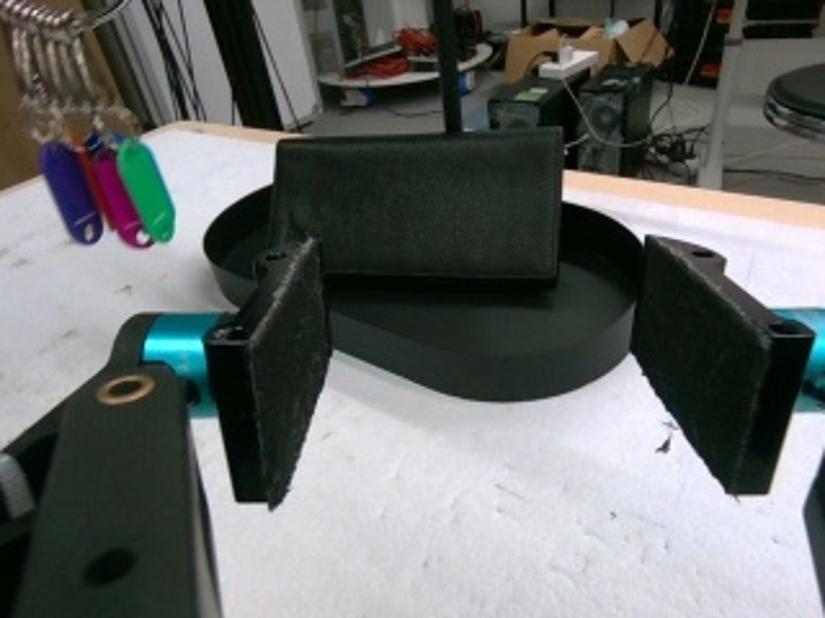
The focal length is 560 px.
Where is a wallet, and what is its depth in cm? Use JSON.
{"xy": [424, 207], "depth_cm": 33.8}
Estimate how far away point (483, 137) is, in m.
0.34
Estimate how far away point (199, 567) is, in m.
0.05
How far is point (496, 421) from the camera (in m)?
0.26
